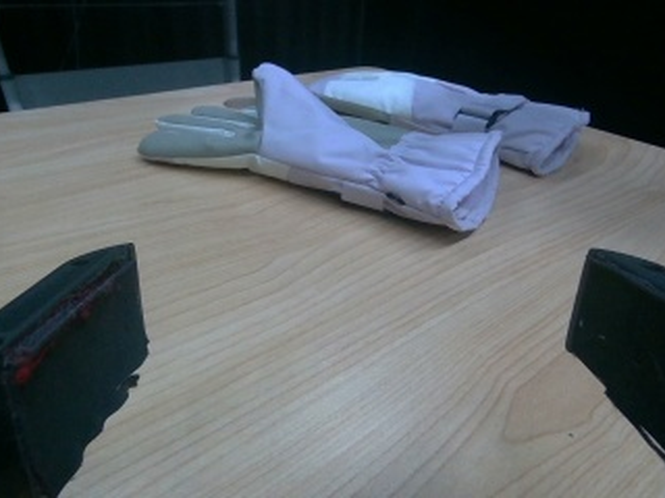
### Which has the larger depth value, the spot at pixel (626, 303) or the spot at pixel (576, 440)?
spot at pixel (576, 440)

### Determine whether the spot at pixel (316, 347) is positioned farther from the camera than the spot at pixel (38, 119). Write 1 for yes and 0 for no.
0

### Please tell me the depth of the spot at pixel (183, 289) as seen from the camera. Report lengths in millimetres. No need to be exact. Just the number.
205

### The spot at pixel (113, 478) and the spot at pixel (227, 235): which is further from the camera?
spot at pixel (227, 235)

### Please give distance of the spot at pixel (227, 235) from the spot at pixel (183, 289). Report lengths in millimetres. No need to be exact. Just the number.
50

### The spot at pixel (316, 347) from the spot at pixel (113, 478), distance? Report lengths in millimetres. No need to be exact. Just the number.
83

